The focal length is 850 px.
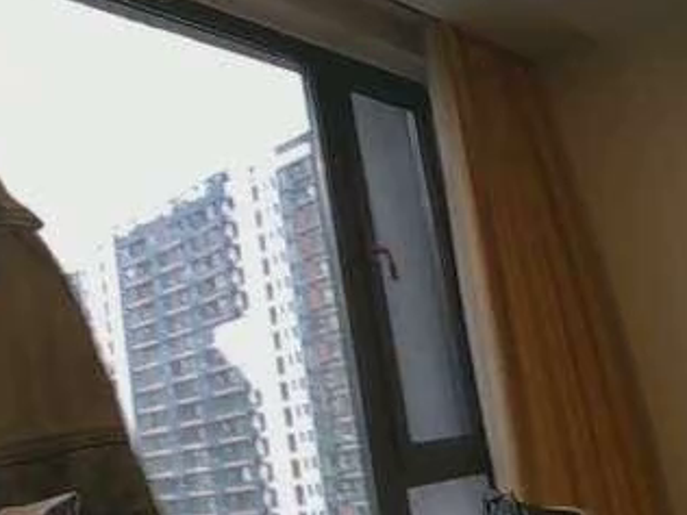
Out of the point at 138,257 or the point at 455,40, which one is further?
the point at 455,40

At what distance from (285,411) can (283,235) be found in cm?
52.7

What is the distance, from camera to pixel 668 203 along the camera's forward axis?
2935mm

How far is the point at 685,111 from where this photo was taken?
2937 millimetres

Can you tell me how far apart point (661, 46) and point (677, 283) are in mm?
795

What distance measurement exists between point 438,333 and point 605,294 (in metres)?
0.570

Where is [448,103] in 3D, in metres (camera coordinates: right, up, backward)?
(0.336, 0.495, -2.845)

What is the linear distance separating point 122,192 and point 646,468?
1.850 m

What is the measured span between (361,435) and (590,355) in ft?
2.642

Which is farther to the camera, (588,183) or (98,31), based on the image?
(588,183)

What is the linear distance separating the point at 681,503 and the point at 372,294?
119.4cm

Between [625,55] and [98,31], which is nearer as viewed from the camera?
[98,31]

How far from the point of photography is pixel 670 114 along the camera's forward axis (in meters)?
2.964

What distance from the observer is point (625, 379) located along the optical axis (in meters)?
2.864

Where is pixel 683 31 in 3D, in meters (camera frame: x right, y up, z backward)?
(1.102, 0.733, -2.967)

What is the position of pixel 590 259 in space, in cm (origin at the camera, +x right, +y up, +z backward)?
(83.1, -1.3, -300.1)

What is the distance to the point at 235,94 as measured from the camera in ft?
8.356

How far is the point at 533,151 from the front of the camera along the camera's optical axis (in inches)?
119.06

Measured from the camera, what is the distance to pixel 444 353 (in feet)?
9.759

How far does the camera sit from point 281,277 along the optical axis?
2.481 metres

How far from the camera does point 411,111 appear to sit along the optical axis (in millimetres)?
3222
